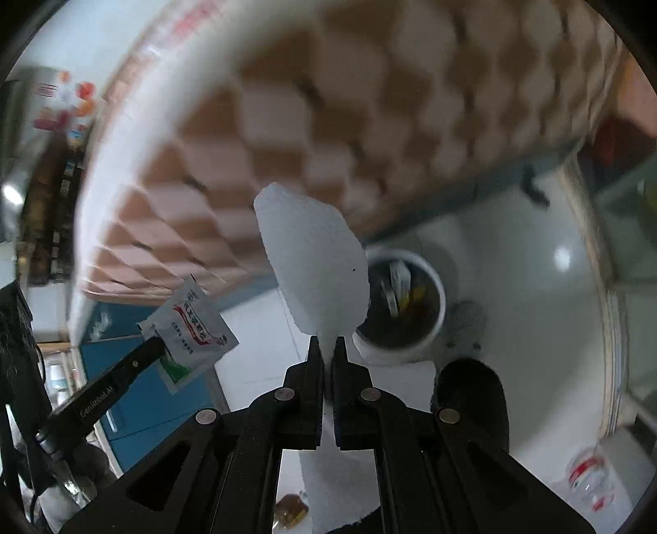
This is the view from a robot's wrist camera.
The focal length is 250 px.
### How far is the pale tiled floor at (x=534, y=329) from where the picture was taken? I need it in cm.
59.7

### depth from camera for the spot at pixel (x=175, y=197)
I need it in cm.
18.2

### Range to the checkered tabletop at (x=329, y=103)? I need it in cm.
14.4

### Check: the white-rimmed trash bin at (x=431, y=329) nearer than 80 cm to camera?
yes

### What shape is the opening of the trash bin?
Round

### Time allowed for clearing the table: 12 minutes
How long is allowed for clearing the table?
12 minutes

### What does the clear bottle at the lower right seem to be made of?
It seems to be made of clear plastic.

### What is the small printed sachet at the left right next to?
It is next to the tip of a black gripper arm.

